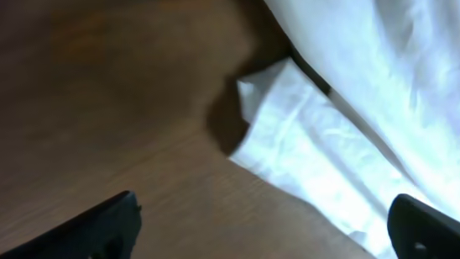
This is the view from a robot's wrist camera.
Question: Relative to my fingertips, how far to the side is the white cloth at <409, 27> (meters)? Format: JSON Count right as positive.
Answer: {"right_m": 0.084}

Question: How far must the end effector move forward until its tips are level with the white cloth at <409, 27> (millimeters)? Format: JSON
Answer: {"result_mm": 91}

